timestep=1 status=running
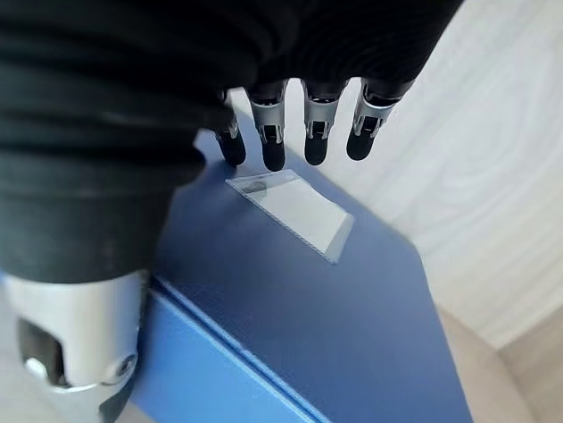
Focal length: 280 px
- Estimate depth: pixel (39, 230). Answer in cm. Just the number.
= 5.0
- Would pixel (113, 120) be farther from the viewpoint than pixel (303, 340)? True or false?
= false
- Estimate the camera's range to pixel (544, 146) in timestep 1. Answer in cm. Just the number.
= 30.0
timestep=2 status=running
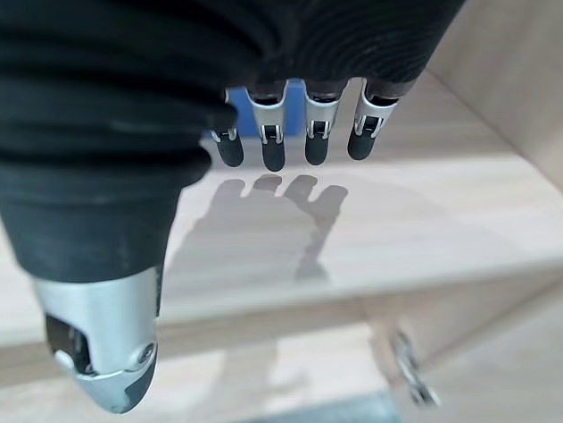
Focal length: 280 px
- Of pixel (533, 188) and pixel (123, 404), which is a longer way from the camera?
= pixel (533, 188)
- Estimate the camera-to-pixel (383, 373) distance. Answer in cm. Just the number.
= 40.8
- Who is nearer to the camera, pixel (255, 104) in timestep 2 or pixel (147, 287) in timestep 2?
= pixel (147, 287) in timestep 2
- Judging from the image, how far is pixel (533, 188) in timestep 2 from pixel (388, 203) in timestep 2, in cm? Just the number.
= 11.1
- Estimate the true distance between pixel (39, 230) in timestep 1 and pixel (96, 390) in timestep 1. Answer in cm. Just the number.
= 5.2
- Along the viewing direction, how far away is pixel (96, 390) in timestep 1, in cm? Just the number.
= 7.3
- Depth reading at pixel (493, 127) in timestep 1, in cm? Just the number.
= 30.2
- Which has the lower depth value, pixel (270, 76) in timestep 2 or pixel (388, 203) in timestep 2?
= pixel (270, 76) in timestep 2
